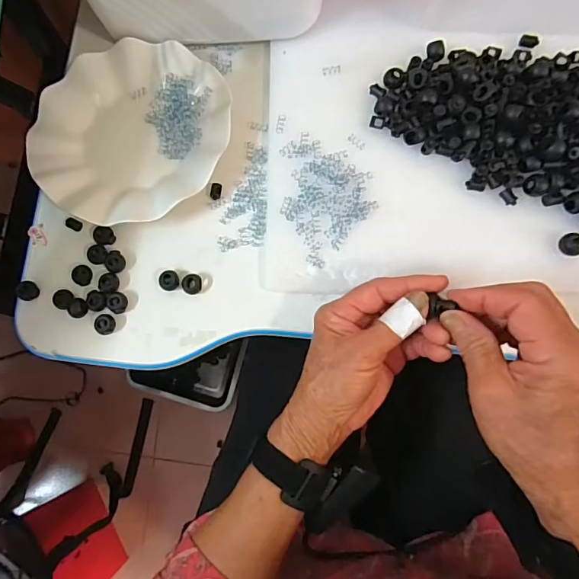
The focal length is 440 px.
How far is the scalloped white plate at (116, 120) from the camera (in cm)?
40.7
